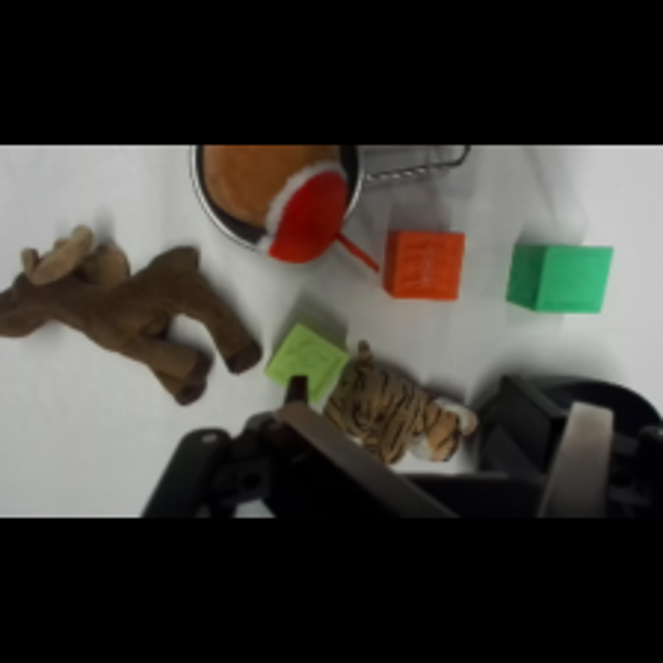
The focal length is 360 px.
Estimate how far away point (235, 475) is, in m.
0.10
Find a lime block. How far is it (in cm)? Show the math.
Position in the image: (306, 356)
Edge pixels: (280, 348), (336, 381)
Apparent size = sqrt((336 - 280)**2 + (381 - 348)**2) = 65 px
Physical size ~ 5.7 cm
Depth = focal length * physical size / apparent size = 360 * 5.7 / 65 = 31.6 cm
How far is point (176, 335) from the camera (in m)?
0.35
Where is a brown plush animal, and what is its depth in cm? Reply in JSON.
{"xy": [125, 303], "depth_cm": 29.5}
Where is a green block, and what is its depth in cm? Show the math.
Position in the image: (560, 276)
Edge pixels: (557, 313), (560, 248)
Apparent size = sqrt((560 - 557)**2 + (313 - 248)**2) = 65 px
Physical size ~ 5.3 cm
Depth = focal length * physical size / apparent size = 360 * 5.3 / 65 = 29.4 cm
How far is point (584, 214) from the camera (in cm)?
32.9
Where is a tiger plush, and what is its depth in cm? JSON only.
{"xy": [392, 409], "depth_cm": 31.6}
